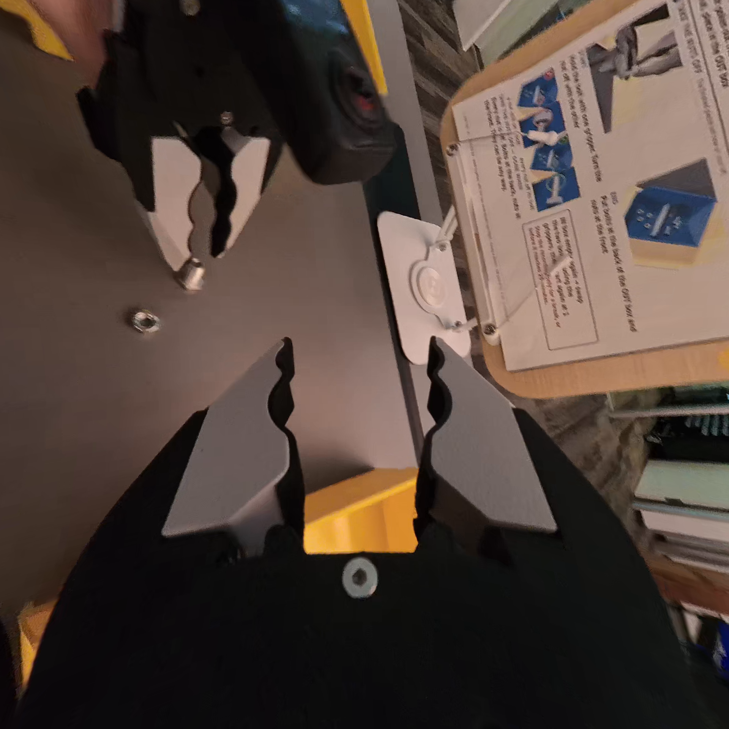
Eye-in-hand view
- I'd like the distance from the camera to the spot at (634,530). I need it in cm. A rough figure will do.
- Approx. 305cm
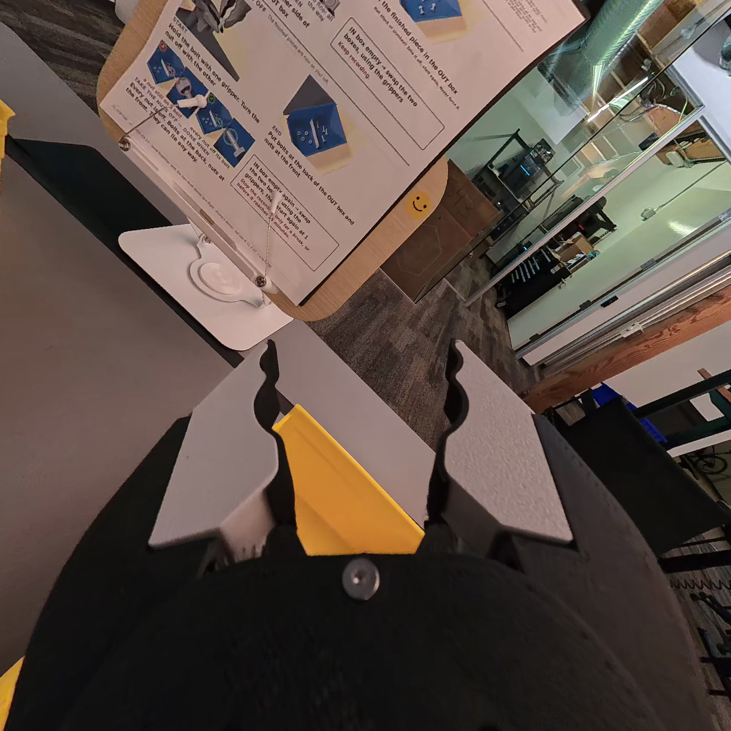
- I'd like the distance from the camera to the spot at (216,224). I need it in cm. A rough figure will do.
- Approx. 33cm
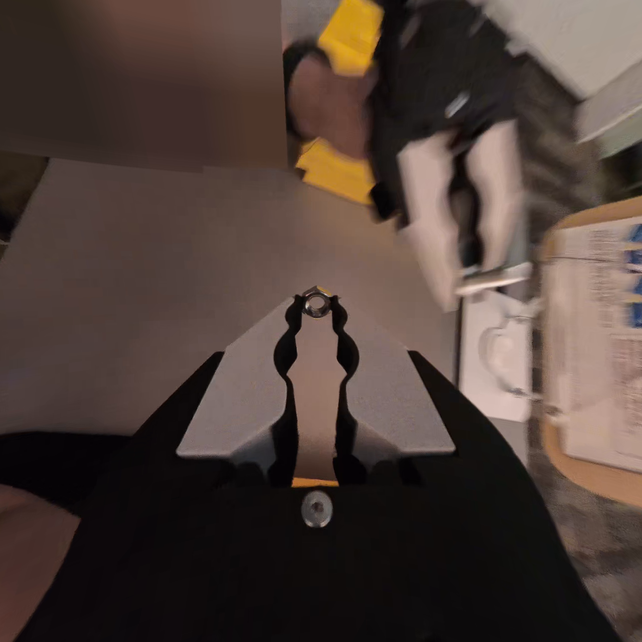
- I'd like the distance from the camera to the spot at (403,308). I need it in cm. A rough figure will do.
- Approx. 43cm
